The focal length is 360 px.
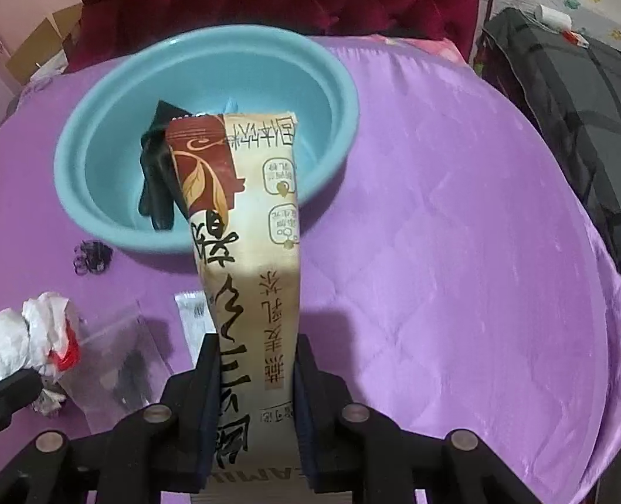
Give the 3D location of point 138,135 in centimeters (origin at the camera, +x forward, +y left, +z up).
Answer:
(34.7, 18.5, 12.9)

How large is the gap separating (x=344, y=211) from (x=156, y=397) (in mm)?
233

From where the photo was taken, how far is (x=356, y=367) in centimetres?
27.0

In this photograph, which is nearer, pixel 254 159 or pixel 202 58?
pixel 254 159

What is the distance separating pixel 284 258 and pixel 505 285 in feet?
0.838

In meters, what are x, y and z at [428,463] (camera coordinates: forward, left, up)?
(0.068, -0.028, -0.047)

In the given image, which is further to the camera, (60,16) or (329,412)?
(60,16)

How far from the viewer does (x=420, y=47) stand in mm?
485

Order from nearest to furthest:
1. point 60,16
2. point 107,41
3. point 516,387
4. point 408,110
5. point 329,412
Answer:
point 329,412 → point 516,387 → point 408,110 → point 107,41 → point 60,16

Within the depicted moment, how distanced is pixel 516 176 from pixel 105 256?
433 millimetres

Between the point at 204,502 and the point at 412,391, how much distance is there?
0.649 ft

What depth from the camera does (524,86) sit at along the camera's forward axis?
890 millimetres

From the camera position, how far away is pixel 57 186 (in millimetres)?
240

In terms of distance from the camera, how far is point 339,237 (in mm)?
321

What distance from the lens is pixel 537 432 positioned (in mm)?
233

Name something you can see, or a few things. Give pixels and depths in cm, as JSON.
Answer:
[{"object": "blue basin", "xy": [99, 174], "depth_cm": 29.9}, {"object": "tall packet", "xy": [245, 256], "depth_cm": 11.9}]

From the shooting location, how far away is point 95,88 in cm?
29.6

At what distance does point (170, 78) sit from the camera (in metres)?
0.346
